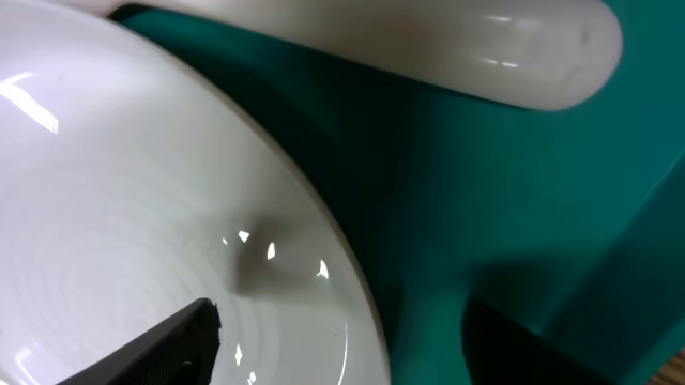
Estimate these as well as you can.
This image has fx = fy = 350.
<question>Tell me if pixel 132,202 is beyond 5.2 cm from the camera.</question>
<answer>yep</answer>
<question>Report the point-to-point distance between pixel 132,202 and pixel 552,292. Tell me briefly.</question>
<answer>It comes to 12.1 cm.</answer>
<question>Depth reading at pixel 552,292? Tell me briefly.</question>
<answer>About 9.2 cm.</answer>
